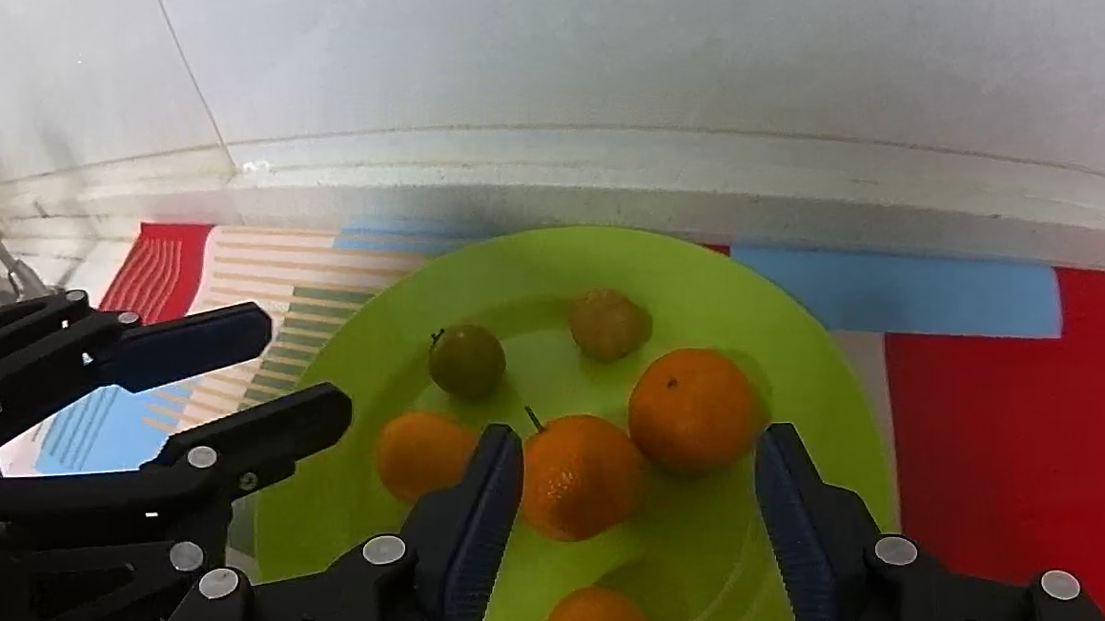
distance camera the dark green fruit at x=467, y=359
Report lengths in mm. 201mm
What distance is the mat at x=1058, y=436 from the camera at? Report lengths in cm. 18.4cm
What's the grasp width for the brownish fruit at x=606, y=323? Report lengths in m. 0.027m
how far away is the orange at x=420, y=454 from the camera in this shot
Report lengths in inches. 6.7in
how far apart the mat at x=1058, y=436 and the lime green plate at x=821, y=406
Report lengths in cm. 10.7cm
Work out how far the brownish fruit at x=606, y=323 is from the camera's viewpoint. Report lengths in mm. 211mm
